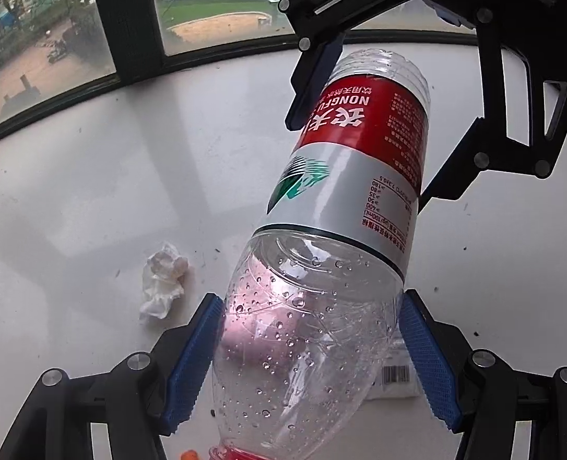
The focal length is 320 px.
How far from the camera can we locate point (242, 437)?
0.082 m

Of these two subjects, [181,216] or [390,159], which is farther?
[181,216]

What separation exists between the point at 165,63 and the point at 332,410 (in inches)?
19.99

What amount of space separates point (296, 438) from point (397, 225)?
0.074 m

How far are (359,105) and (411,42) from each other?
54.6 centimetres

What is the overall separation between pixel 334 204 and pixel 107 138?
0.388 meters

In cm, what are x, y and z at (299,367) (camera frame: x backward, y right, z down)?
(-8.2, 0.4, 3.8)

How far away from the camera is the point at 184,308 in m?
0.269

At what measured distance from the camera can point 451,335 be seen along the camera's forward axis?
0.263ft

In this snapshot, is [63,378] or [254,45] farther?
[254,45]

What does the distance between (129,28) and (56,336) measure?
0.404 metres

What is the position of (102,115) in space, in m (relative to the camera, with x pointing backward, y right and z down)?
(-0.395, -0.269, -0.163)

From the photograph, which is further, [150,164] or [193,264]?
[150,164]

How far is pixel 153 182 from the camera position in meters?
0.335

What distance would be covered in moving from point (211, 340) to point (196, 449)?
185mm

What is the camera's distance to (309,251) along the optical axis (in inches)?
3.63

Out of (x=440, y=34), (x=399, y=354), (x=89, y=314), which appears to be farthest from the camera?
(x=440, y=34)

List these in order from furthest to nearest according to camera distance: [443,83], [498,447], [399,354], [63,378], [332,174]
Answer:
[443,83]
[399,354]
[332,174]
[63,378]
[498,447]

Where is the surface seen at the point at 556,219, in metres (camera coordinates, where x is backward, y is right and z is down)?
(-0.315, 0.363, -0.010)

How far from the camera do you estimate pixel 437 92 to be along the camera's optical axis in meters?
0.429

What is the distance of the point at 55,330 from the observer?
0.250 m

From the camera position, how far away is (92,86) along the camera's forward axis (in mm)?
411

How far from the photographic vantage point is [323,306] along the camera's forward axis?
86 mm
